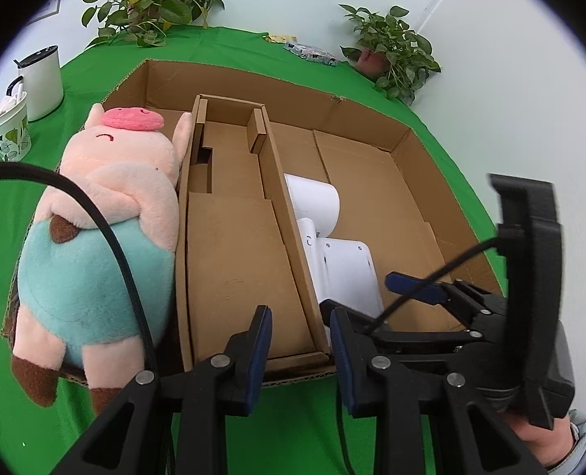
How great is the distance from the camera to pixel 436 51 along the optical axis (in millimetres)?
716

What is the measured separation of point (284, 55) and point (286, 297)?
81.9cm

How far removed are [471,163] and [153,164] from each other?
874 mm

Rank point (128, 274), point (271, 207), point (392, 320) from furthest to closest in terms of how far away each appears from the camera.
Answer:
point (392, 320) > point (271, 207) > point (128, 274)

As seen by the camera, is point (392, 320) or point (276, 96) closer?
point (392, 320)

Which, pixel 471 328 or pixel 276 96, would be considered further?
pixel 276 96

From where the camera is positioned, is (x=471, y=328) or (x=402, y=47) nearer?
(x=471, y=328)

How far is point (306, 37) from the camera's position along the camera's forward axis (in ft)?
2.790

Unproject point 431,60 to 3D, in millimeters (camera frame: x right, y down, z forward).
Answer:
(537, -709, 703)

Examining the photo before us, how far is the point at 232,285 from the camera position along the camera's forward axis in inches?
5.71

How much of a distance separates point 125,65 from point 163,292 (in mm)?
557

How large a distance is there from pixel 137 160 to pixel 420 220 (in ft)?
1.246

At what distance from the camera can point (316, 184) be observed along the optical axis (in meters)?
0.226

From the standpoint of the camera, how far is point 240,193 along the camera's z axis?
0.215m

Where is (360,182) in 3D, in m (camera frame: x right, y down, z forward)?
(0.098, -0.082, 0.354)

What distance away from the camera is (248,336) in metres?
0.095

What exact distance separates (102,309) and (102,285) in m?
0.011

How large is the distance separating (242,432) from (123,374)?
116 millimetres

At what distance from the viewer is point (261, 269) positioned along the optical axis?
0.528 feet

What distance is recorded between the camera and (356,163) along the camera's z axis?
37.8cm

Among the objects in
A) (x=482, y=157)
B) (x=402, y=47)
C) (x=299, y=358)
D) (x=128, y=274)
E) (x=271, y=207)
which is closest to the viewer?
(x=128, y=274)

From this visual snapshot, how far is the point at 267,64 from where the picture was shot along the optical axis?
54.9 cm

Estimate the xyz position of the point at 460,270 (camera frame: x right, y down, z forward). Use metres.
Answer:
(0.238, 0.046, 0.300)
